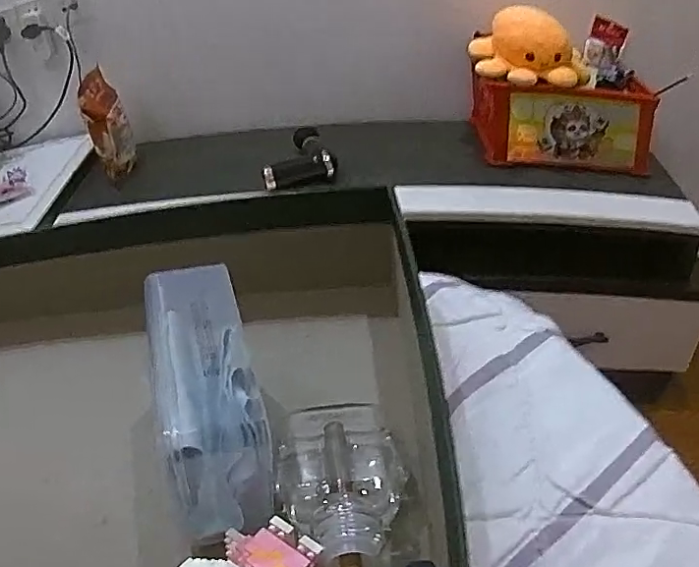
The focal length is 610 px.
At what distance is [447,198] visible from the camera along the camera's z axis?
98.1 cm

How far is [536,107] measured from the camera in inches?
39.40

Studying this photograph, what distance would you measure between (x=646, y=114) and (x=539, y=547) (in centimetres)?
102.0

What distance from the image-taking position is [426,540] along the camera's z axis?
0.625 feet

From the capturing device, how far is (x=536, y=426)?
0.231 meters

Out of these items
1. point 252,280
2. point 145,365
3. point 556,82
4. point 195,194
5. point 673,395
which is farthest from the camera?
point 673,395

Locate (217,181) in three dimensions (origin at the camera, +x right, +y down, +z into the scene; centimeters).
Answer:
(-23.0, -18.9, 107.6)

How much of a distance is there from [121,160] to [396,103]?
1.858 ft

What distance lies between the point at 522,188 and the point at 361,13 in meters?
0.454

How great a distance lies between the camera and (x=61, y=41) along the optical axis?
1.109 m

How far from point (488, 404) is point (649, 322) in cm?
93.8

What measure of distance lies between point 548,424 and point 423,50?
3.500 ft

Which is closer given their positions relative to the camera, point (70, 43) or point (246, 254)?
point (246, 254)

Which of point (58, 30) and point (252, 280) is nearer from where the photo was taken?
point (252, 280)

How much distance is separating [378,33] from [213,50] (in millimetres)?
326

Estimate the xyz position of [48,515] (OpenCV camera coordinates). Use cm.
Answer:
(-11.5, 8.9, 20.1)

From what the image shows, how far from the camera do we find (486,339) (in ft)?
0.890

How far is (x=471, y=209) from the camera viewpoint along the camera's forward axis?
95.3cm

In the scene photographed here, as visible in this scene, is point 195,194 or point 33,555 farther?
point 195,194

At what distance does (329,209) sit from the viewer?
277 millimetres

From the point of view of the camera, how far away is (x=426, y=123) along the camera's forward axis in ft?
4.023

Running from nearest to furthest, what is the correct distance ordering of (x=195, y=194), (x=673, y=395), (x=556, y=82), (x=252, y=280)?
(x=252, y=280)
(x=556, y=82)
(x=195, y=194)
(x=673, y=395)

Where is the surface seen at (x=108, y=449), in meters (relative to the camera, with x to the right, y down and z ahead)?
(-0.098, 0.067, 0.228)
